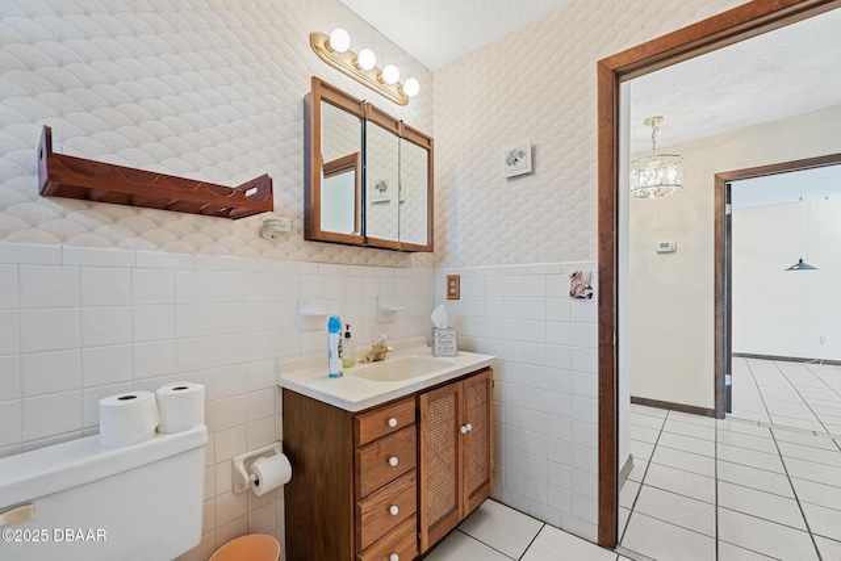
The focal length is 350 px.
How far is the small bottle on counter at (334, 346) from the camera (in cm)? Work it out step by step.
Edges: (335, 315), (336, 378)
True span ≈ 26.4 cm
Apparent span = √((336 − 335)² + (378 − 315)²) = 63 px
Depth = focal length × true span ÷ apparent span = 350 × 26.4 ÷ 63 = 146.7 cm
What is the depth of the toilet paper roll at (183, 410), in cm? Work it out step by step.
Edges: (179, 381), (179, 432)
True span ≈ 14.7 cm
Apparent span = 432 − 381 = 51 px
Depth = focal length × true span ÷ apparent span = 350 × 14.7 ÷ 51 = 100.9 cm
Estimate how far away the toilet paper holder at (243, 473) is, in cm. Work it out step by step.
Edges: (277, 441), (233, 492)
True span ≈ 25.4 cm
Apparent span = √((277 − 233)² + (492 − 441)²) = 67 px
Depth = focal length × true span ÷ apparent span = 350 × 25.4 ÷ 67 = 132.7 cm
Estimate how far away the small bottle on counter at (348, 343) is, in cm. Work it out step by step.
Edges: (346, 323), (349, 368)
True span ≈ 21.0 cm
Apparent span = √((349 − 346)² + (368 − 323)²) = 45 px
Depth = focal length × true span ÷ apparent span = 350 × 21.0 ÷ 45 = 163.3 cm
